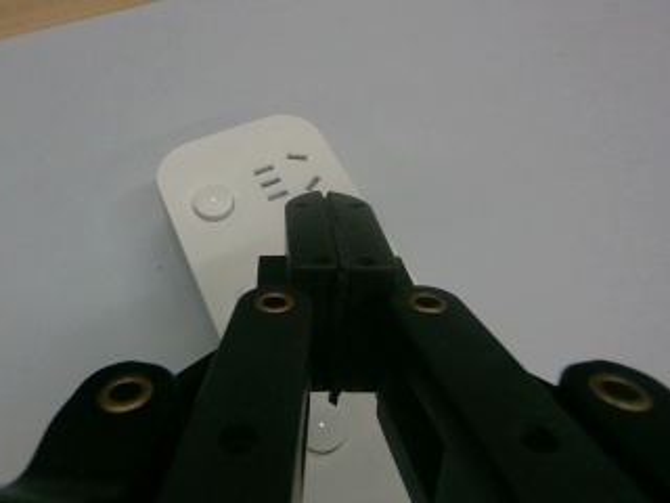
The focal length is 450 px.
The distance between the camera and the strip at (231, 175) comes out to 17.1 cm.
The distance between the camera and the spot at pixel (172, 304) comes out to 17.7 cm.
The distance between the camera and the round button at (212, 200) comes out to 16.3 cm.
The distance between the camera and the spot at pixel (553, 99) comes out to 25.7 cm.
